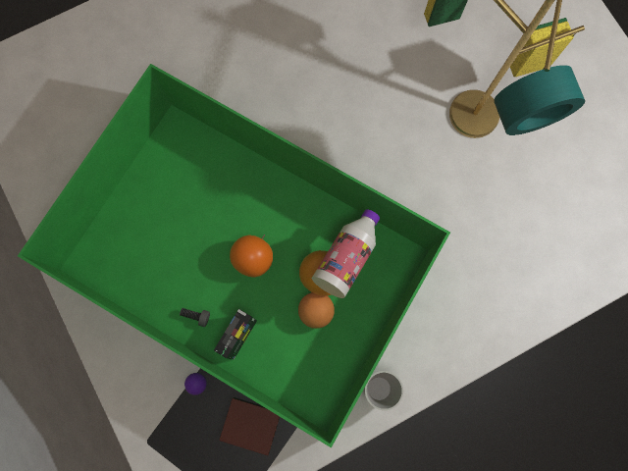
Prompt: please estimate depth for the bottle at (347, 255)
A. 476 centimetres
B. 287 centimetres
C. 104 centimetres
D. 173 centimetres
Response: C.

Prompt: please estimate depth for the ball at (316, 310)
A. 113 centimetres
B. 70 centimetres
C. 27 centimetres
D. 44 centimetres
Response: A.

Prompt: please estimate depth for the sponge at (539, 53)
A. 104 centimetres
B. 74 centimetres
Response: A.

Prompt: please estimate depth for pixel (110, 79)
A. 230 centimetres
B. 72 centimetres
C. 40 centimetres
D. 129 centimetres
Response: D.

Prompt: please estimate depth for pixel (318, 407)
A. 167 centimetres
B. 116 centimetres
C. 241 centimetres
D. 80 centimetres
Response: B.

